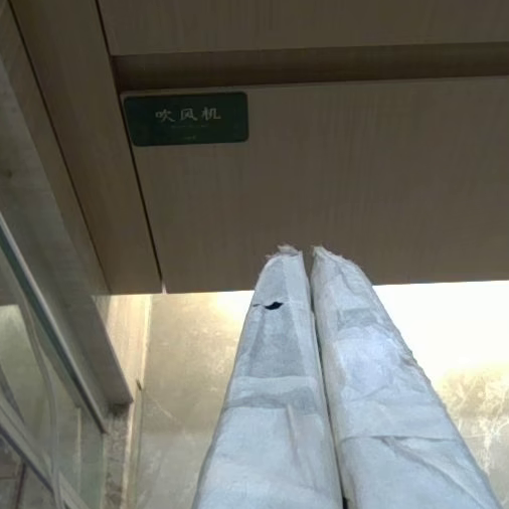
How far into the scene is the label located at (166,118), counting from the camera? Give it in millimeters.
550 mm.
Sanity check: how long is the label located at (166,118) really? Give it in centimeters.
I make the label located at (166,118) about 10.3 cm.
